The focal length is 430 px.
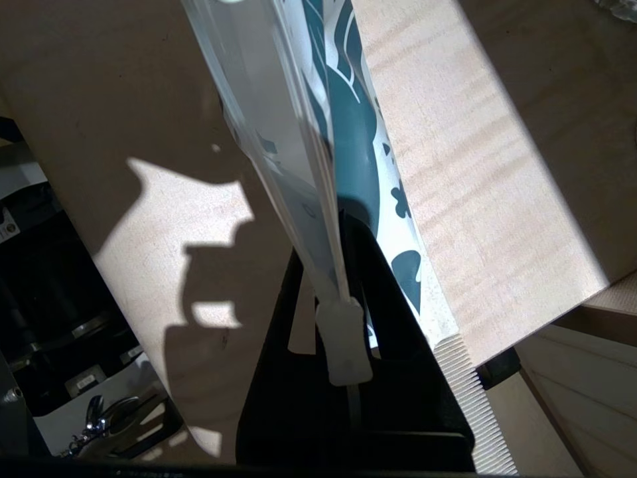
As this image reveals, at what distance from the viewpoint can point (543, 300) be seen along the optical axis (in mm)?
205

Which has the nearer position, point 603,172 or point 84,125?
point 84,125

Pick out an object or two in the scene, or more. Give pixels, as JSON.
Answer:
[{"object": "bag", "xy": [294, 119]}]

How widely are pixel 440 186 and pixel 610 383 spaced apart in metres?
0.683

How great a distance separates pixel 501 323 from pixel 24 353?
39.6cm

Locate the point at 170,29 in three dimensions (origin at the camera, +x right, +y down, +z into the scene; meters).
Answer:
(-0.065, -0.092, 0.184)

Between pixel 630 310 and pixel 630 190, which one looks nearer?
pixel 630 310

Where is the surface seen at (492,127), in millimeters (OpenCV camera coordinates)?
(81, -52, 203)

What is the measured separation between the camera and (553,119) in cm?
20.7

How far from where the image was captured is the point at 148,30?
0.183 meters

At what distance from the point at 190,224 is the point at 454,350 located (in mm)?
131

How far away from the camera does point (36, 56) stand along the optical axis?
0.587 feet

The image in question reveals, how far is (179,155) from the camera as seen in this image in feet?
0.602

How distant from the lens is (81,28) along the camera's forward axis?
0.180 metres

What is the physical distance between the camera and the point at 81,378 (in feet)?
2.332

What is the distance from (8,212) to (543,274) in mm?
784

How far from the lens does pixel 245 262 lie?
0.613ft

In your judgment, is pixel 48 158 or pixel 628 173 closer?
pixel 48 158
